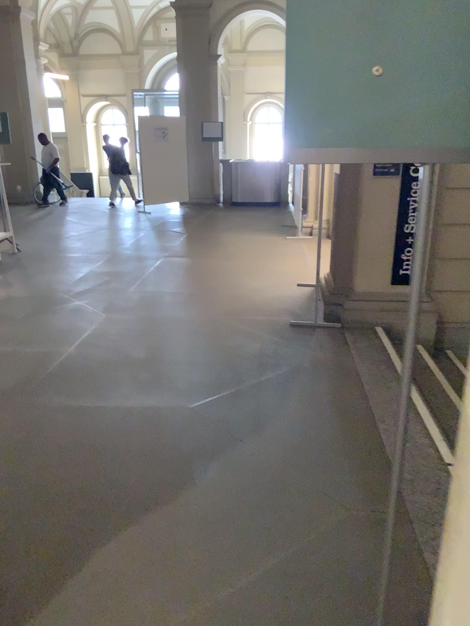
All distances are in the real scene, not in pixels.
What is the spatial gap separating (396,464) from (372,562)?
963 millimetres

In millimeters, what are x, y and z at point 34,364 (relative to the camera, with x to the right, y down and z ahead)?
(-1388, 366, 3586)

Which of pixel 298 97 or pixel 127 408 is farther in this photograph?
pixel 127 408

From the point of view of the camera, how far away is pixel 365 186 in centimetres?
400

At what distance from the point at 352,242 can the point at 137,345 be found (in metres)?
1.89

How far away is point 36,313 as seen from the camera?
15.3 feet

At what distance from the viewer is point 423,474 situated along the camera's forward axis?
2305 millimetres

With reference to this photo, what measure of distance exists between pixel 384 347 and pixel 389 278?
0.66m

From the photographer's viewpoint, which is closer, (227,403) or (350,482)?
(350,482)

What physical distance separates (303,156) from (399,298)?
356 cm

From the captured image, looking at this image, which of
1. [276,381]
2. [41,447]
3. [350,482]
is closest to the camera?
[350,482]

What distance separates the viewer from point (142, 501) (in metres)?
2.21

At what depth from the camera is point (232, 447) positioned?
2600 mm

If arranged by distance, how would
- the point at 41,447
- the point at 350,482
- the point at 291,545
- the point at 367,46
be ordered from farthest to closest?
the point at 41,447 → the point at 350,482 → the point at 291,545 → the point at 367,46

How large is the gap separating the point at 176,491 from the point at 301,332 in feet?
6.78

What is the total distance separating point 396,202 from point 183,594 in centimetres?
315

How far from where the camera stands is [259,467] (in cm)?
244

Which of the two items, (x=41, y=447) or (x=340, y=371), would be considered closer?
(x=41, y=447)

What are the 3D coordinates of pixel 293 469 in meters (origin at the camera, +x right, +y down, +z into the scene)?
(0.27, 0.74, 2.42)

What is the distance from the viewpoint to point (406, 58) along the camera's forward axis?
0.83m

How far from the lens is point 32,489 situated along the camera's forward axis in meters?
2.29

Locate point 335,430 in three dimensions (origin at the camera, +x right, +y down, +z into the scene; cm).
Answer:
(52, 63, 274)

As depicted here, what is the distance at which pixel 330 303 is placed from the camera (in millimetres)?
4355
